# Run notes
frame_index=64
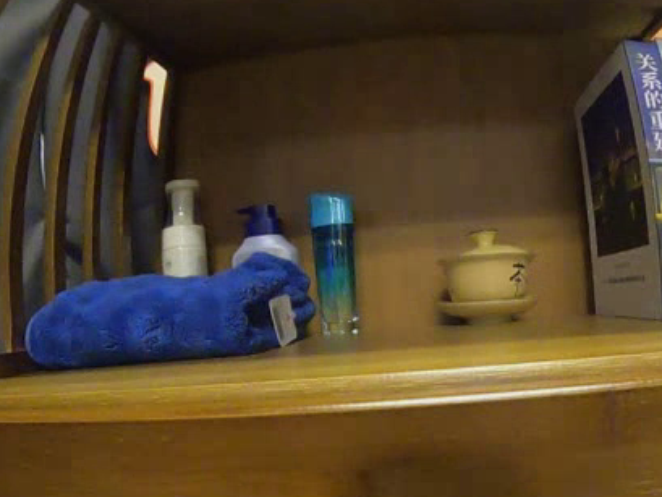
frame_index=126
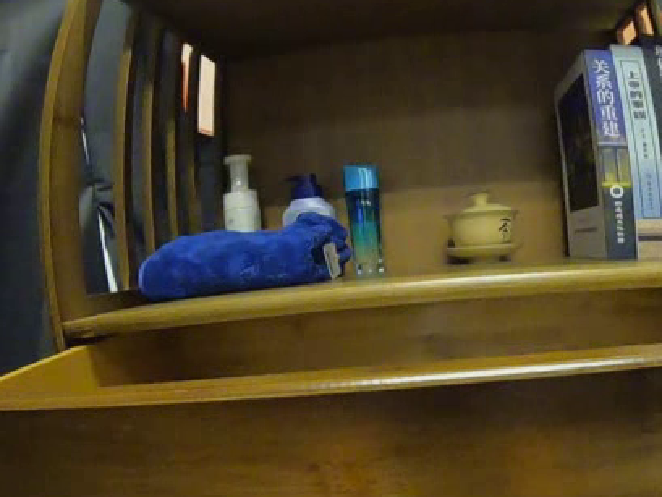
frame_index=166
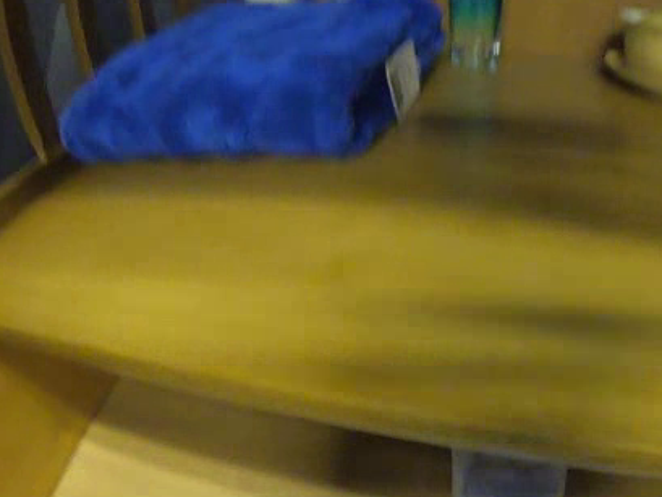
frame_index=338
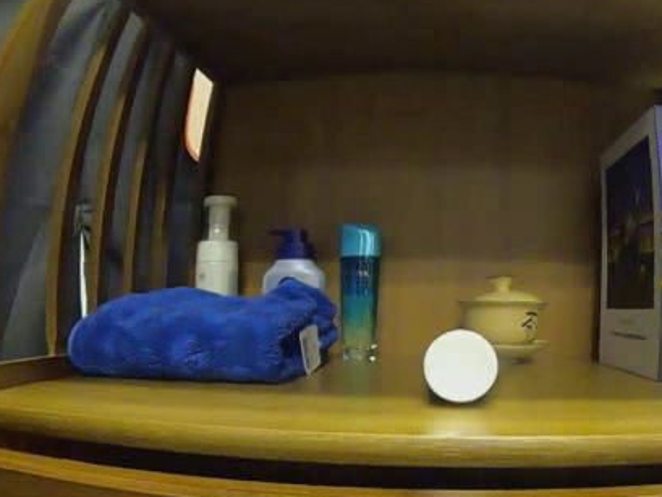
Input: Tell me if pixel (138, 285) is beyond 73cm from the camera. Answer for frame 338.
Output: No.
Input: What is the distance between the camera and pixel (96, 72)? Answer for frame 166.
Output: Estimated at 28.1cm.
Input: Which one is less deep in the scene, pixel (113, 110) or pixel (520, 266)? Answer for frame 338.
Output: The closer one is pixel (113, 110).
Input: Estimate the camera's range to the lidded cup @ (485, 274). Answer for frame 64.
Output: About 41.4cm from the camera.
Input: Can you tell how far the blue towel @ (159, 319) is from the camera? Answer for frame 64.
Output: Somewhere near 31.2cm.
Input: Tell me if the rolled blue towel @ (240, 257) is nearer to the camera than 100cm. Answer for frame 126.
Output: Yes.
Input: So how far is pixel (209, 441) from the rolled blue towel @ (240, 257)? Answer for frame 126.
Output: Looks like 34.2cm.
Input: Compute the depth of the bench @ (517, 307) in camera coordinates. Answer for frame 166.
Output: The camera is 14.1cm from the bench @ (517, 307).
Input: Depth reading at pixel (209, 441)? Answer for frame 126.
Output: Looks like 13.2cm.
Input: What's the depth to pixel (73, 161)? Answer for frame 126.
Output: About 40.6cm from the camera.
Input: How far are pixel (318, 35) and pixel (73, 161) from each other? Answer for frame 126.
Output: 41.1cm
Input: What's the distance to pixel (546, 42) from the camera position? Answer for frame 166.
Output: It's 36.1cm away.
